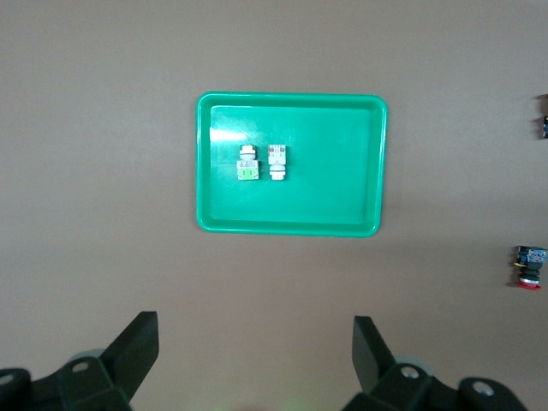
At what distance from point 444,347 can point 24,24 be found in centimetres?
100.5

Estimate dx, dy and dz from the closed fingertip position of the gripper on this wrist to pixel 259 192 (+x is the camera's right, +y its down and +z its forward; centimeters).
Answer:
(-2.2, -9.4, 46.6)

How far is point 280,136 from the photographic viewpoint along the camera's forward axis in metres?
0.613

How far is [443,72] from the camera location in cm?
58.9

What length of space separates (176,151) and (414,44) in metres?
0.471

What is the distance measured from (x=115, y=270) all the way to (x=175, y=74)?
1.299 ft

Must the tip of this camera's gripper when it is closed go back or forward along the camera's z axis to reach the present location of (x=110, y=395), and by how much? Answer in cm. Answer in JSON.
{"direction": "back", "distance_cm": 7.8}

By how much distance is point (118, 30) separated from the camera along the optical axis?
59.5 centimetres

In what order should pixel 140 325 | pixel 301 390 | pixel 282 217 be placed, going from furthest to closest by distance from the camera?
pixel 301 390, pixel 282 217, pixel 140 325

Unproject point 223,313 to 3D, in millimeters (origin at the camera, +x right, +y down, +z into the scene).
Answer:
(-108, 210, 666)

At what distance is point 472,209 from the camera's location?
622mm

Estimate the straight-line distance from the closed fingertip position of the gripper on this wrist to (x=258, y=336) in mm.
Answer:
543

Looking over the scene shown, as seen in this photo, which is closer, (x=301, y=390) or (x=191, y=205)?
(x=191, y=205)

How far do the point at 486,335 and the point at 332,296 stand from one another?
0.318m

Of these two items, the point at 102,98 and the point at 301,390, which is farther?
the point at 301,390

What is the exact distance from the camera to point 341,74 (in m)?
0.595

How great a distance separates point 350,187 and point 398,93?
0.189 m

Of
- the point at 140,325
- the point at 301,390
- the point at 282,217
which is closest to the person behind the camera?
the point at 140,325

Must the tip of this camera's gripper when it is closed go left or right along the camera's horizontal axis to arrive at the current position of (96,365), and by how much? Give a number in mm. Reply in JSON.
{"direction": "left", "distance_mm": 48}

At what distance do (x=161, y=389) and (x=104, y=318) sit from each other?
0.191 metres

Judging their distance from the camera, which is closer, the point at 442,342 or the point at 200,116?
the point at 200,116

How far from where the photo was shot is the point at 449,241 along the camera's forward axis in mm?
632

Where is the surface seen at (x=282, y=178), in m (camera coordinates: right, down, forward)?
(0.010, -0.055, 0.596)

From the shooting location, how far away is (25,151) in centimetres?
63.1

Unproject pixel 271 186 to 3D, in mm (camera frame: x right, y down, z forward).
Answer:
(-9, -43, 627)

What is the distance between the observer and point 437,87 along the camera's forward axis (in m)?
0.593

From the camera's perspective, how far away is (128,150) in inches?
24.63
